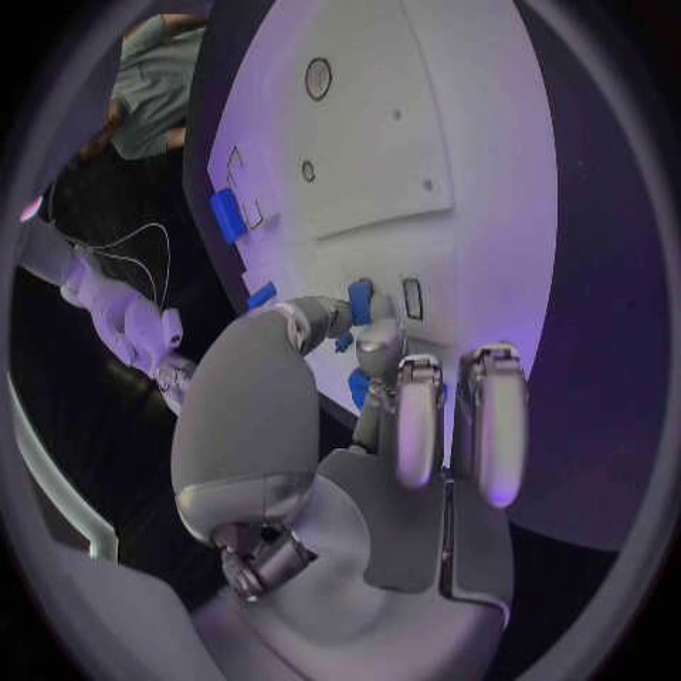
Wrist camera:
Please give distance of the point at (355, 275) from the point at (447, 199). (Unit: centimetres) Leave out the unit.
7.9
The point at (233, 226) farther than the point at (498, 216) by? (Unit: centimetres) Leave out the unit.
14.5
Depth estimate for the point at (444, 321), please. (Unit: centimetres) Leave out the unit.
10.7
